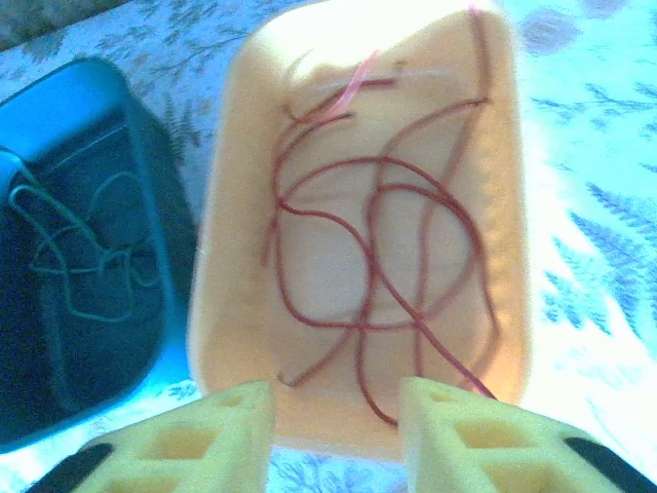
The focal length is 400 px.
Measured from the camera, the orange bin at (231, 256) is 235 mm away.
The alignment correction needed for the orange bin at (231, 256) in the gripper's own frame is 59 mm left and 33 mm down.
